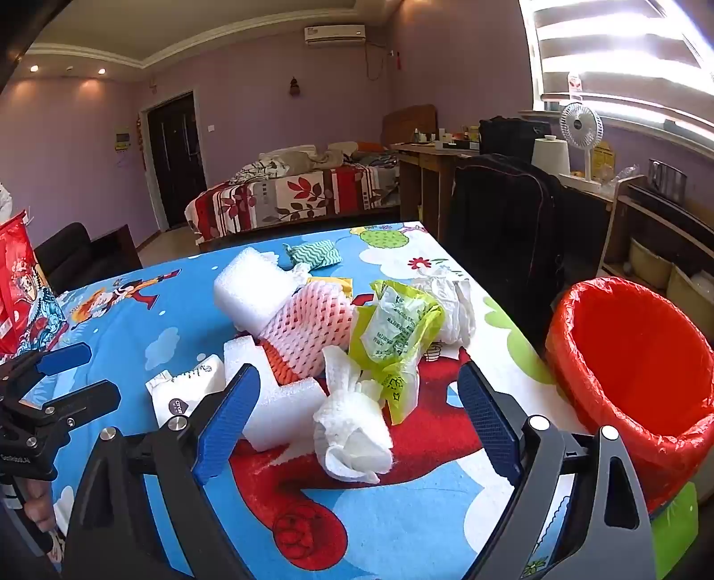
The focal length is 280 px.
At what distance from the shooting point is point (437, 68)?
1.639 m

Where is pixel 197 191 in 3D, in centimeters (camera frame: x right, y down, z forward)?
(-238.1, -152.1, 334.1)

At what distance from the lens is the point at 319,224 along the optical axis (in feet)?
8.157

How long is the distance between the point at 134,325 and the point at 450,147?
1612mm

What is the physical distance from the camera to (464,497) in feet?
0.435

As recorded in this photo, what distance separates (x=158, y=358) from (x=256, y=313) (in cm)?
16.4

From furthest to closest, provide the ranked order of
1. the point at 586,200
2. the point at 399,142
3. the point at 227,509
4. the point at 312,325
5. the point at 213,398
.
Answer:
1. the point at 399,142
2. the point at 586,200
3. the point at 312,325
4. the point at 227,509
5. the point at 213,398

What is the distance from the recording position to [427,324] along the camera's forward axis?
0.188 metres

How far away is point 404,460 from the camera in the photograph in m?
0.164

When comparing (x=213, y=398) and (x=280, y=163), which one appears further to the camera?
(x=280, y=163)

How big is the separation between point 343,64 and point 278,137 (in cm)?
134.5

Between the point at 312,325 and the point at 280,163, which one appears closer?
the point at 312,325

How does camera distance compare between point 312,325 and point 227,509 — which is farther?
point 312,325

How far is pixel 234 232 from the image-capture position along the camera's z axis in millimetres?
2159

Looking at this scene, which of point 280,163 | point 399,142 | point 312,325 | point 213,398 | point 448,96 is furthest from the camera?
point 399,142

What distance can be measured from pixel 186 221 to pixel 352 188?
2986 millimetres

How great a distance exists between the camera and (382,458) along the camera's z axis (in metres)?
0.120

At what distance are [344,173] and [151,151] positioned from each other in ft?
10.950

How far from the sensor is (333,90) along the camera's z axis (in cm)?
284.2

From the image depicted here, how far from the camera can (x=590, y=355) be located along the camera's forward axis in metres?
0.281

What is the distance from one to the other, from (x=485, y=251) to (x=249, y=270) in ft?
2.767

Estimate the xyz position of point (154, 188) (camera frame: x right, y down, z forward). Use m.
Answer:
(-3.116, -1.610, 3.090)

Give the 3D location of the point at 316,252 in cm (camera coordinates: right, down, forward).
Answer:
(-6.5, -6.3, 40.9)
